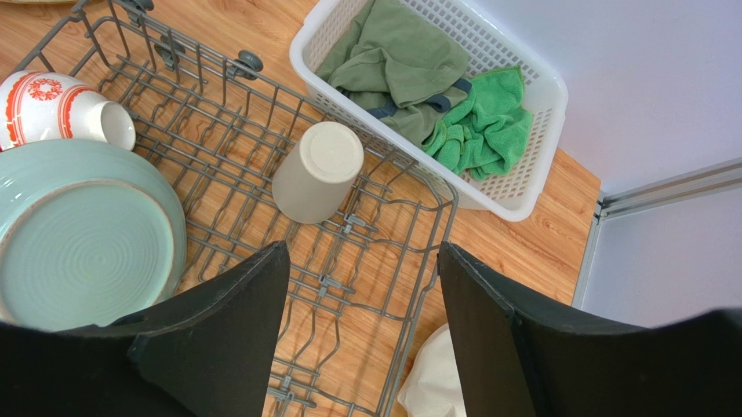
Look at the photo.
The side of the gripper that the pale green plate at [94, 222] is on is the left.
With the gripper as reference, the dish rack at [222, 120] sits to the left.
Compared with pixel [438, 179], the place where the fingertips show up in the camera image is lower.
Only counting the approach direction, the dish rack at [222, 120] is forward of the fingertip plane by 29.0 cm.
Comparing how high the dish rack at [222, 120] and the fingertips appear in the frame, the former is higher.
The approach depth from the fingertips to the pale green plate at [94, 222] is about 10.0 cm.
